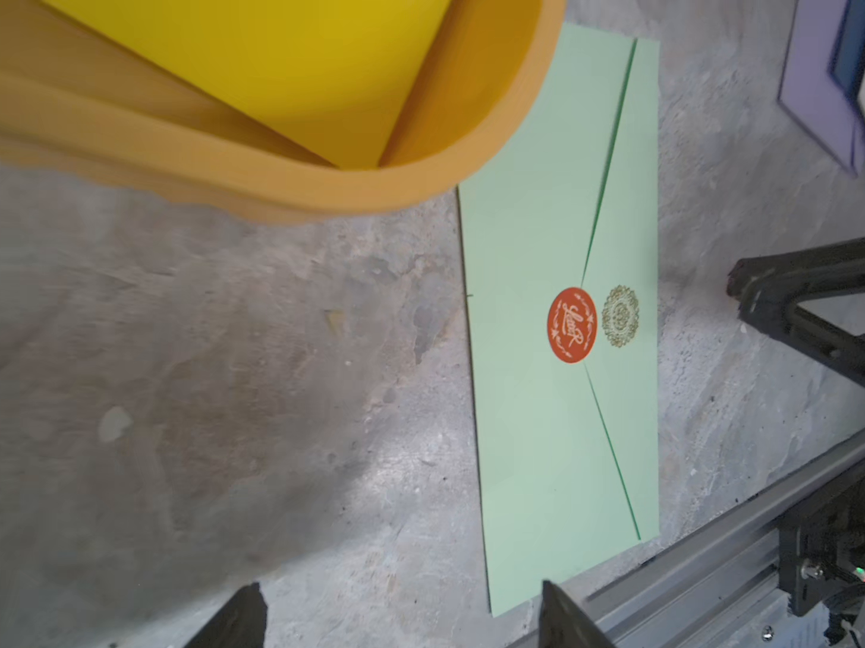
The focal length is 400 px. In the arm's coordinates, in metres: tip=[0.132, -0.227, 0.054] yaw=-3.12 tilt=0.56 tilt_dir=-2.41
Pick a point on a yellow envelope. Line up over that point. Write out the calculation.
Yellow envelope: at (314, 65)
Where the gripper would land: (346, 512)
Offset right in the picture ~ -0.007 m
Offset up in the picture ~ 0.130 m
Picture right, in the arm's axes = (cos(yaw), sin(yaw)) = (cos(-3.12), sin(-3.12)) = (-1.000, -0.022)
Picture up, in the arm's axes = (-sin(yaw), cos(yaw)) = (0.022, -1.000)
Move = offset right * picture right + offset up * picture up = -0.007 * (-1.000, -0.022) + 0.130 * (0.022, -1.000) = (0.010, -0.130) m
New position = tip + move = (0.132, -0.227) + (0.010, -0.130) = (0.142, -0.357) m
Length of the move = sqrt(0.010**2 + (-0.130)**2) = 0.130 m
Lined up before moving (within 0.02 m)? 0.130 >= 0.02, so no
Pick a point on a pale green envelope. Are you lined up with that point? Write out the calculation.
Pale green envelope: at (568, 419)
Where the gripper would land: (346, 512)
Offset right in the picture ~ 0.101 m
Offset up in the picture ~ 0.020 m
Picture right, in the arm's axes = (cos(yaw), sin(yaw)) = (cos(-3.12), sin(-3.12)) = (-1.000, -0.022)
Picture up, in the arm's axes = (-sin(yaw), cos(yaw)) = (0.022, -1.000)
Move = offset right * picture right + offset up * picture up = 0.101 * (-1.000, -0.022) + 0.020 * (0.022, -1.000) = (-0.101, -0.022) m
New position = tip + move = (0.132, -0.227) + (-0.101, -0.022) = (0.031, -0.249) m
Length of the move = sqrt((-0.101)**2 + (-0.022)**2) = 0.103 m
Lined up (within 0.02 m)? 0.103 >= 0.02, so no
